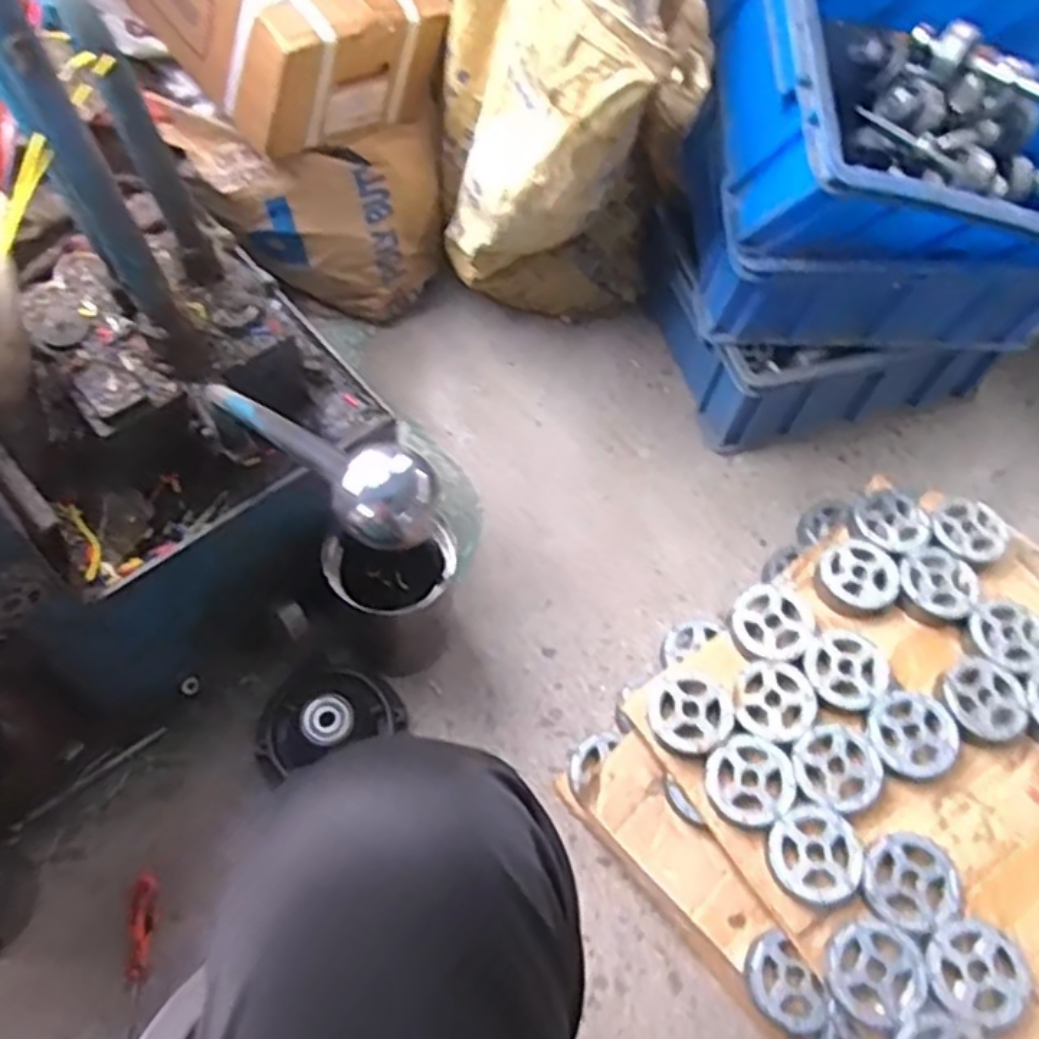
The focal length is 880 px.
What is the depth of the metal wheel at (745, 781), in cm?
79.7
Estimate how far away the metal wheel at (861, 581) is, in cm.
89.6
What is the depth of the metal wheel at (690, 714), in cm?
82.5
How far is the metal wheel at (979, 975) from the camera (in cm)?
71.6
